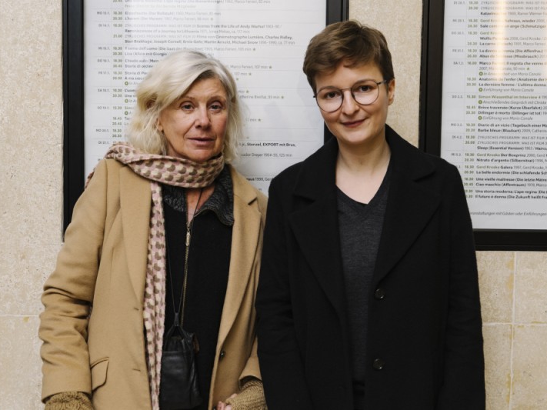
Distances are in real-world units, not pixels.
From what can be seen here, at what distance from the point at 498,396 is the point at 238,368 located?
1201mm

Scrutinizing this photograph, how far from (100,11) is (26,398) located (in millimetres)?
1656

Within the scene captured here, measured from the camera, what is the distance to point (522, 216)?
2.13 metres

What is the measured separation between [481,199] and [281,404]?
1236 mm

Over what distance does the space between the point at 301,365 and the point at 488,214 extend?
1120 millimetres

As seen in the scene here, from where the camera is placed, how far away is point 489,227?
2.14 meters

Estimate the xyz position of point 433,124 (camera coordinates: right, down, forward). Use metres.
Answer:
(0.67, -0.34, 2.10)

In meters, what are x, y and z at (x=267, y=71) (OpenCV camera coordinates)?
(-0.03, -0.56, 2.12)

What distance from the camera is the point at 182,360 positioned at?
1.55 meters

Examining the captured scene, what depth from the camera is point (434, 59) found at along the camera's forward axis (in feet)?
6.82

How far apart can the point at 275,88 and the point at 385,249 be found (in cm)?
98

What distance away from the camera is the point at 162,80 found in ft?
5.45

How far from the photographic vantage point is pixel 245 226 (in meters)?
1.70

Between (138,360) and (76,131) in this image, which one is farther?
(76,131)

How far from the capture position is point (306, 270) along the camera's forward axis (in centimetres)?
152

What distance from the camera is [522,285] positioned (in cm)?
213

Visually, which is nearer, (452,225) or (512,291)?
(452,225)

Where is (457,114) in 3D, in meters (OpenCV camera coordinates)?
(0.77, -0.38, 2.11)

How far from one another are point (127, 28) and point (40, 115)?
51 centimetres

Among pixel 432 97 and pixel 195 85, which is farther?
pixel 432 97

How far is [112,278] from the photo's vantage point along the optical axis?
1596 mm
